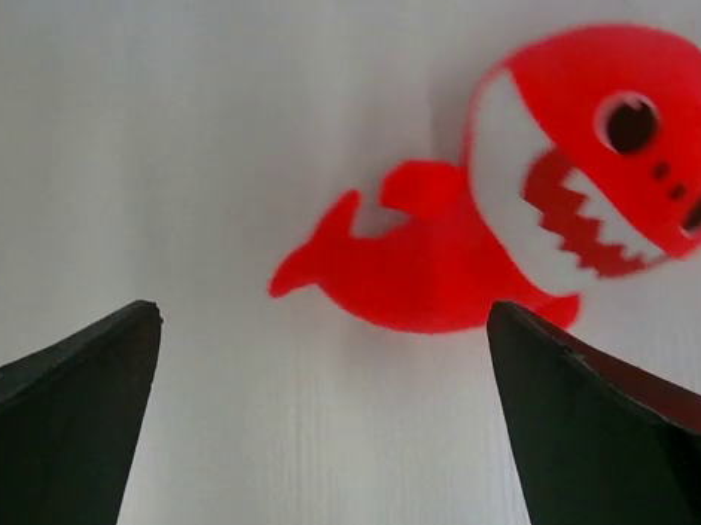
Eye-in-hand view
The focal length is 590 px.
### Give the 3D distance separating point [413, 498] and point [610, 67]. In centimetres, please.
23.6 cm.

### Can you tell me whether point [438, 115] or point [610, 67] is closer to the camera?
Point [610, 67].

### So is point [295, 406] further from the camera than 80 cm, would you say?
No.

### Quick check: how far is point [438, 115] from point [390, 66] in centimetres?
4.1 cm.

